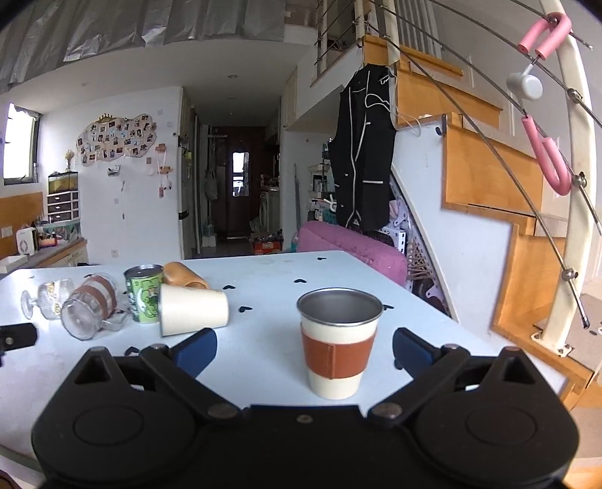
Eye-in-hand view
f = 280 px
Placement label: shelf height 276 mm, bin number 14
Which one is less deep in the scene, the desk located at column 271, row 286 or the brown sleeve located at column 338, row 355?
brown sleeve
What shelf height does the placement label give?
276 mm
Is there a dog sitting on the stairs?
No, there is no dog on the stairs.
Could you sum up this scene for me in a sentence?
A black gripper faces a white table holding several cups, some of them tipped over, in a home with a wooden staircase on the right.
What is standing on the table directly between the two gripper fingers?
A white cup with a brown band
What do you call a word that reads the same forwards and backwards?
A word that reads the same in both directions is called a palindrome.
